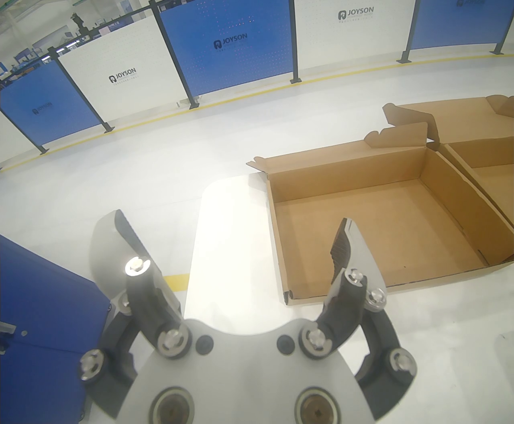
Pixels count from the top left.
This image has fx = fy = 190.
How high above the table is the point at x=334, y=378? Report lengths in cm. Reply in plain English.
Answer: Its height is 24.6 centimetres.
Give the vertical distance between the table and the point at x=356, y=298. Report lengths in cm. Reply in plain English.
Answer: It's 23.4 centimetres up.
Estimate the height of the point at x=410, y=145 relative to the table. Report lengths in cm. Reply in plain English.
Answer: It's 6.6 centimetres up.
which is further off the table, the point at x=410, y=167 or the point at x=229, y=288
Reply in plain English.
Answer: The point at x=410, y=167 is higher.
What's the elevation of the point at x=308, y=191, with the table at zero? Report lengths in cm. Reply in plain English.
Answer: It's 2.0 centimetres up.
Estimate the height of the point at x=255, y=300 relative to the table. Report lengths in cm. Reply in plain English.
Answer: It's 0.0 centimetres up.
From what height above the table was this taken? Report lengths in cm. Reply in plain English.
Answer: The camera is at 32.0 centimetres.
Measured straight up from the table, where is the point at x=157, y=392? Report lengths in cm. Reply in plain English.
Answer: Its height is 25.7 centimetres.
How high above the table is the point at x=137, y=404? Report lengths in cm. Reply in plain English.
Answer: Its height is 25.8 centimetres.
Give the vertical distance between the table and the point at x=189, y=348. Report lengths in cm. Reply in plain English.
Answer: It's 25.3 centimetres up.
